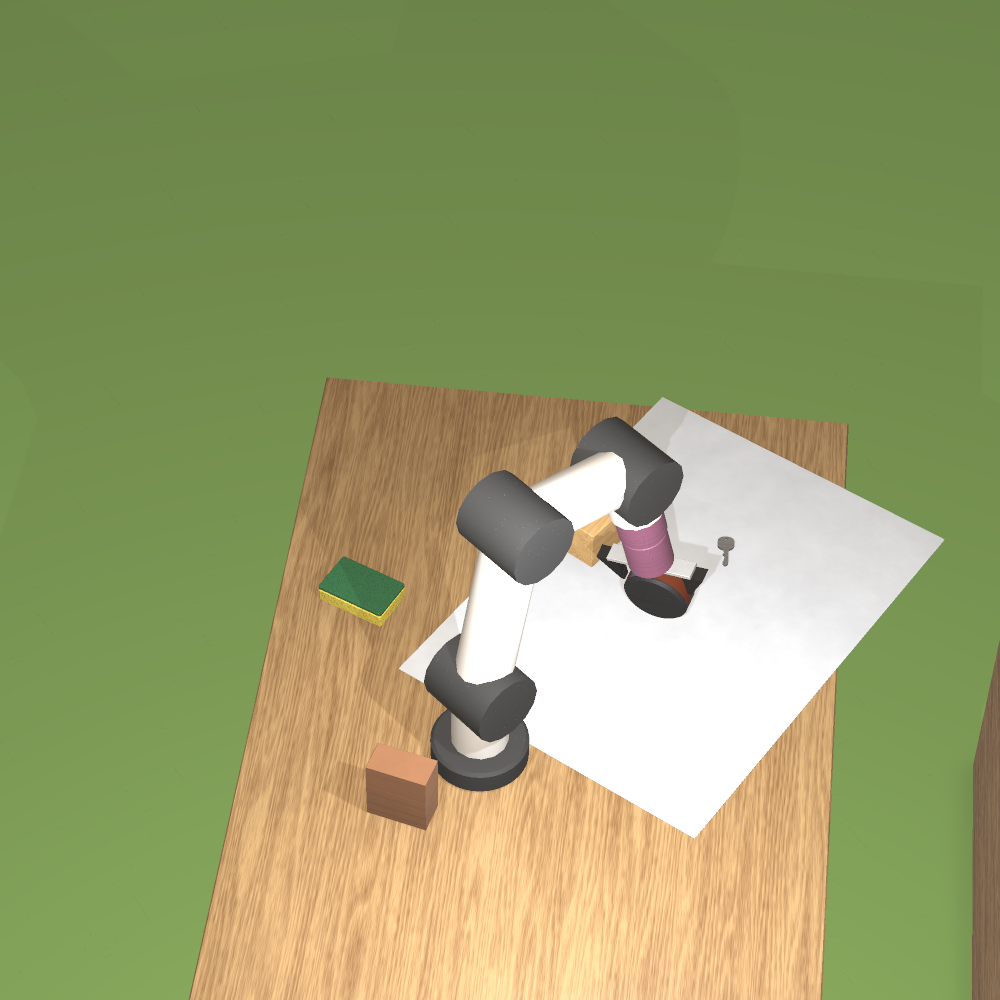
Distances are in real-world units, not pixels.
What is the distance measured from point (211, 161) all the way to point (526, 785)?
87.35 inches

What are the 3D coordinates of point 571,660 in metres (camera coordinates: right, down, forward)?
(0.090, 0.203, 3.664)

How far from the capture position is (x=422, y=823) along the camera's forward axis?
3473 mm

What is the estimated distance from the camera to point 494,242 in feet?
17.354

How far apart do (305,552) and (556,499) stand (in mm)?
571

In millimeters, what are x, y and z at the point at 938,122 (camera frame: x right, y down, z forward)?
(837, -721, 5535)

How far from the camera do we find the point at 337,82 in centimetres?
559.8

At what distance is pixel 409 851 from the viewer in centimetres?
346.1

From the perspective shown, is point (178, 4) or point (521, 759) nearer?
point (521, 759)

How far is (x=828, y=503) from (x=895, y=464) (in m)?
1.093

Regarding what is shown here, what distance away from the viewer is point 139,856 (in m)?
4.348

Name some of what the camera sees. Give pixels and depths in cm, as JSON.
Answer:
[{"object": "key", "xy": [726, 547], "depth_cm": 379.4}, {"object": "box", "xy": [402, 786], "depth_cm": 343.4}]

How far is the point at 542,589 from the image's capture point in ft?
12.287

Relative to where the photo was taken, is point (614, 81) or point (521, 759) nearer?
point (521, 759)

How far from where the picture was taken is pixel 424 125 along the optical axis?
18.087 feet

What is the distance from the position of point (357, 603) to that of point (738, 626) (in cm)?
48.8

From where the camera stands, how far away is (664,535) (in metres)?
3.525
